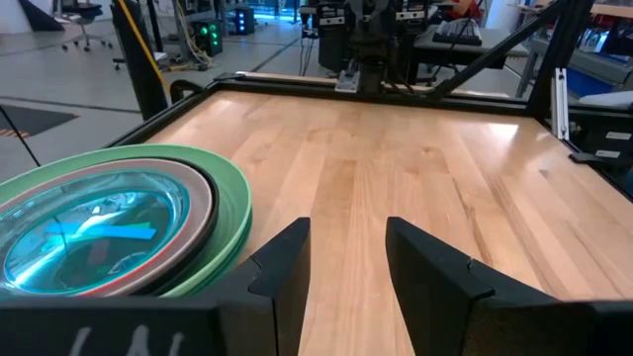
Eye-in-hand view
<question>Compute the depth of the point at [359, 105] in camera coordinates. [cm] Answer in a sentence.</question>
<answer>From the viewpoint of this photo, the point at [359, 105] is 72 centimetres away.</answer>
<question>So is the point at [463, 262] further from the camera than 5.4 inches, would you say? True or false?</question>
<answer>false</answer>
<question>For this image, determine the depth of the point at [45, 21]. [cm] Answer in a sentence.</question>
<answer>The distance from the camera to the point at [45, 21] is 534 centimetres.</answer>
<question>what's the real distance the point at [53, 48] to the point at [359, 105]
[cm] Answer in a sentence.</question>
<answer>The distance of the point at [53, 48] from the point at [359, 105] is about 622 centimetres.</answer>
